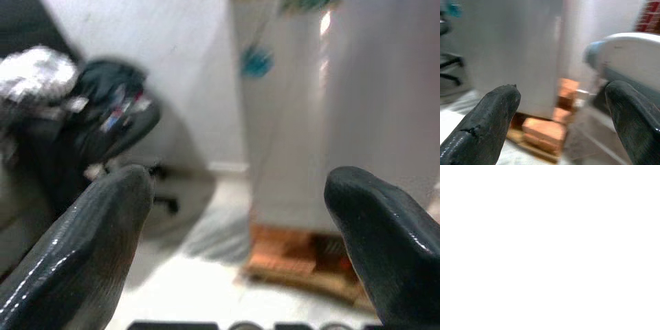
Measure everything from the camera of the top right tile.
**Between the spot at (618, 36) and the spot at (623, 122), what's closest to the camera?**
The spot at (623, 122).

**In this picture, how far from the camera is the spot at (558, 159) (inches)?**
31.7 in.

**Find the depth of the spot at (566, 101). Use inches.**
35.7 in.

